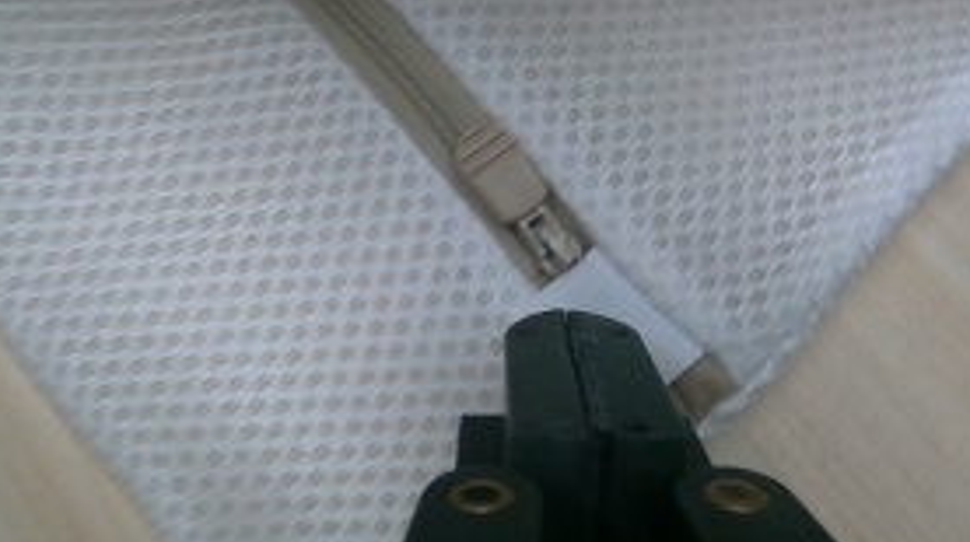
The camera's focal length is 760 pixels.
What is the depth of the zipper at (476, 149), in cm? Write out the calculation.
Physical size ≈ 1.2 cm
Endpoints: (449, 174), (501, 127)
Size in the image = √((501 - 449)² + (174 - 127)²) = 70 px
Depth = focal length · physical size / size in the image = 760 · 1.2 / 70 = 13.0 cm
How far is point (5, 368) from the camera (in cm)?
12.8
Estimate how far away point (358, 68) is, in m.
0.134
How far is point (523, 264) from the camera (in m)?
0.127
